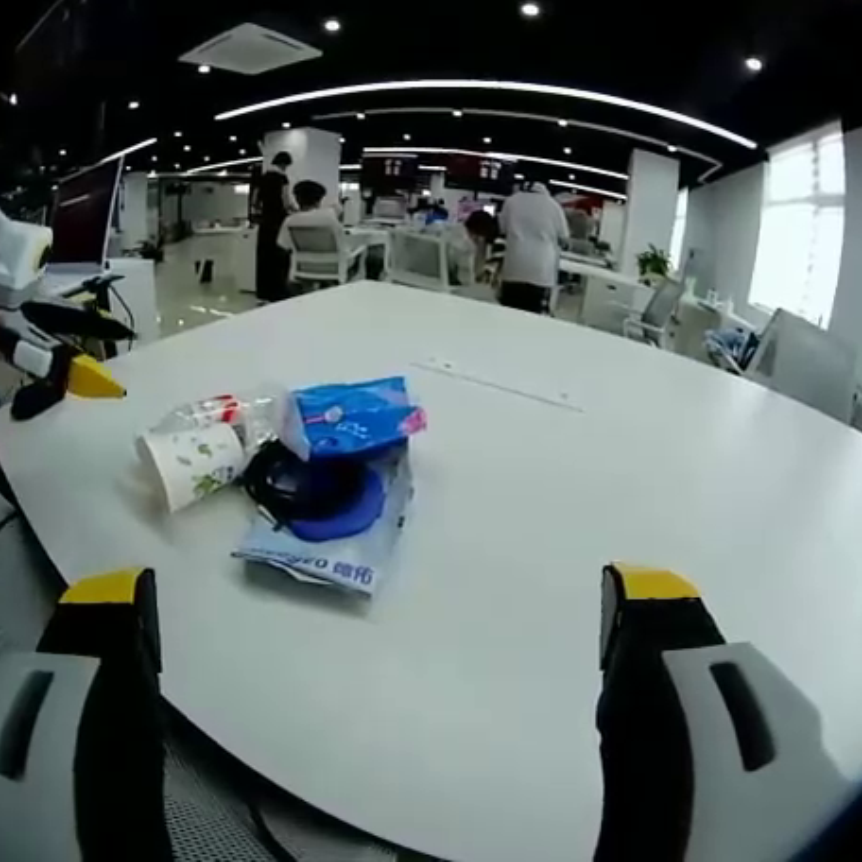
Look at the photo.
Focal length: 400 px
What is the length of the blue plastic packet at its widest or tallest, whichever is longer? [centimeters] No need to be exact.
13

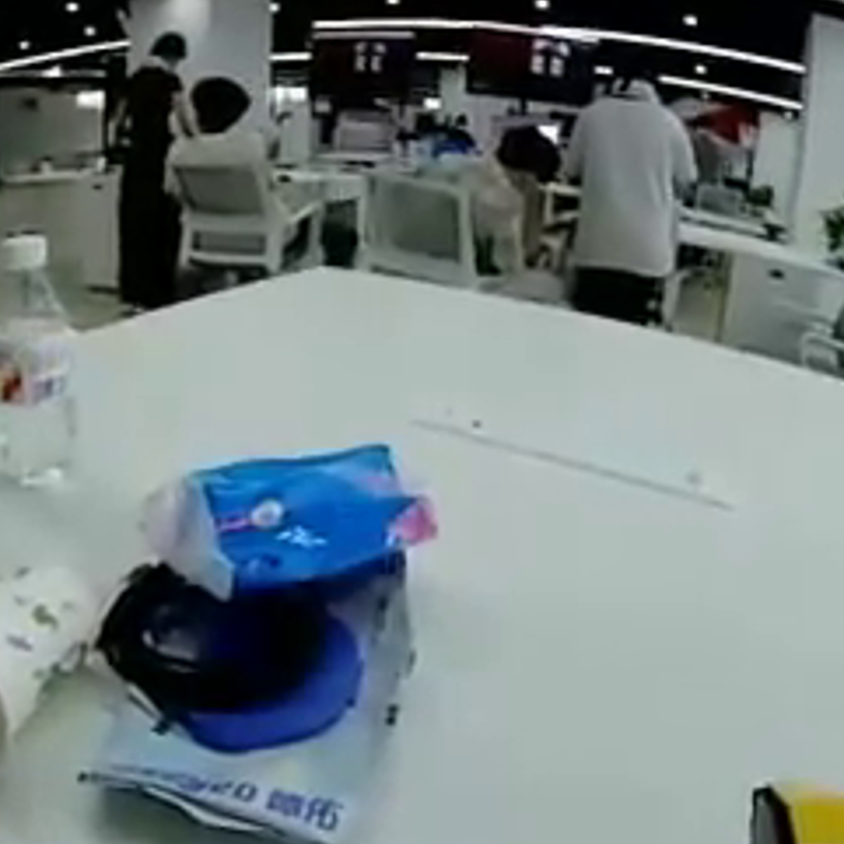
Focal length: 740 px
What is the length of the blue packet at pixel x=271, y=523 at its widest or tallest, whichever is longer? [centimeters] No need to be exact.
14

